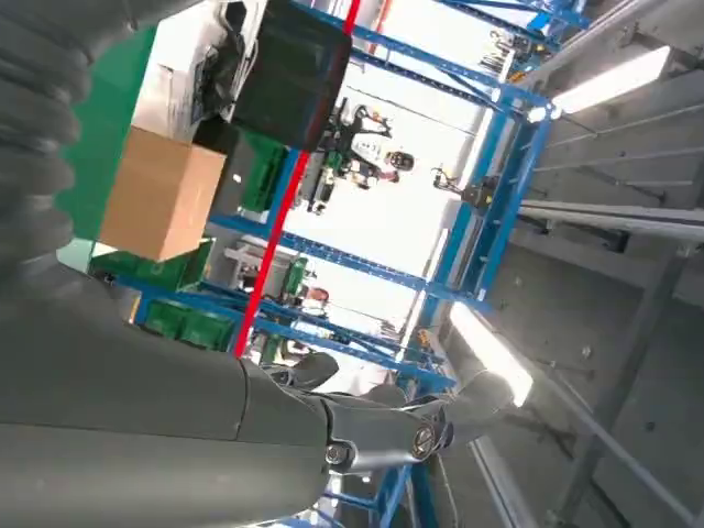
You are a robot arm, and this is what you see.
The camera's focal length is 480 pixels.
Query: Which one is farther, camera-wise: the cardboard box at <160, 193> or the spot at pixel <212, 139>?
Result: the spot at pixel <212, 139>
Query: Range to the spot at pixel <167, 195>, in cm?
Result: 85.2 centimetres
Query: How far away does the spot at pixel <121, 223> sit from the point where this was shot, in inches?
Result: 33.7 inches
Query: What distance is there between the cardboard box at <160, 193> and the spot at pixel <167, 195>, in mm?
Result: 13 millimetres
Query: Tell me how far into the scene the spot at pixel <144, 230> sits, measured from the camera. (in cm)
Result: 85.9 centimetres
